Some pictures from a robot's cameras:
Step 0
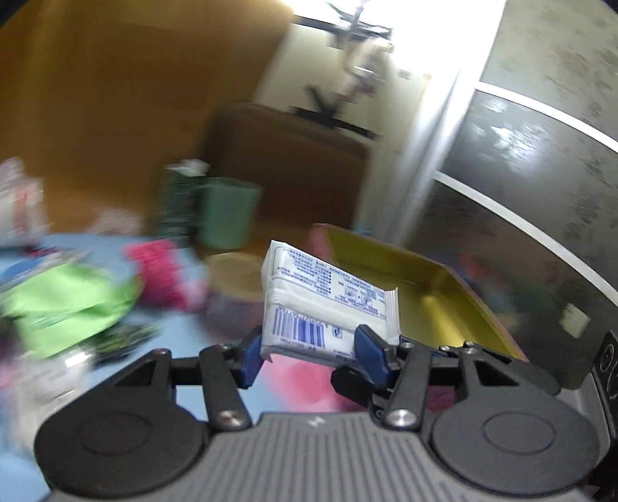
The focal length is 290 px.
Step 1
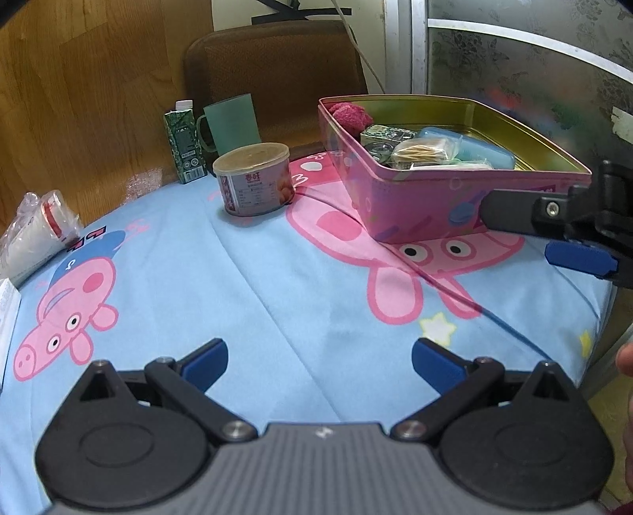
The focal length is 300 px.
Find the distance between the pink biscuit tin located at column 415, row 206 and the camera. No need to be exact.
approx. 231 millimetres
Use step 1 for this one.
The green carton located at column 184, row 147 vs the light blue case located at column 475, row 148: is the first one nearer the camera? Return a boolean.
false
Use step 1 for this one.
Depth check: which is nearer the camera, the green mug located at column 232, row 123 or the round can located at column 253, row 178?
the round can
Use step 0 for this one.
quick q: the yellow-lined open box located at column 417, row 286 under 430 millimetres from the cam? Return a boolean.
false
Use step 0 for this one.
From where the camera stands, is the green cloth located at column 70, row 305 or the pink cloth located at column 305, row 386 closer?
the green cloth
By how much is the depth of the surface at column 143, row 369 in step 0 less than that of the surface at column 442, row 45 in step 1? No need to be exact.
409 millimetres
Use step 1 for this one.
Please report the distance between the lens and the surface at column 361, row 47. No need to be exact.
approx. 535 millimetres
